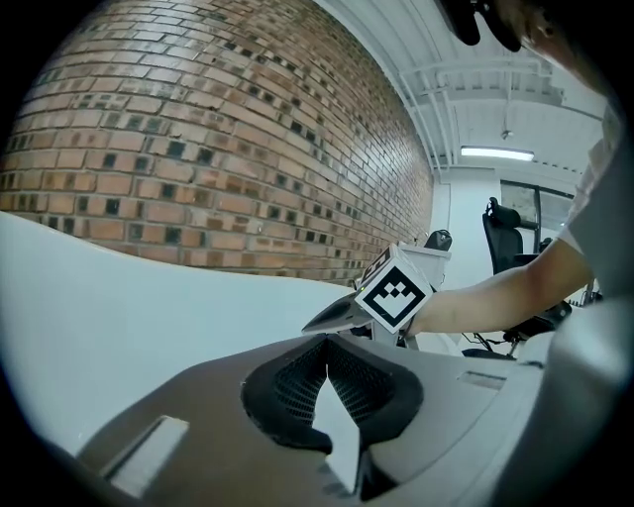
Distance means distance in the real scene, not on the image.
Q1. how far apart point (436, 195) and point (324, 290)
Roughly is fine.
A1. Around 350 centimeters, point to point.

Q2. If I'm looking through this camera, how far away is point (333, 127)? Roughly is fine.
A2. Roughly 60 centimeters.

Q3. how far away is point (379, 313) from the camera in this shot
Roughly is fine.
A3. The depth is 15 centimeters.

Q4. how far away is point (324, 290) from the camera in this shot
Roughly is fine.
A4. Point (324, 290) sits about 58 centimeters away.

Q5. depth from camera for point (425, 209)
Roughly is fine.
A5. I'd say 215 centimeters.

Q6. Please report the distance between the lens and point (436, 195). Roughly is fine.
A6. Depth: 262 centimeters.

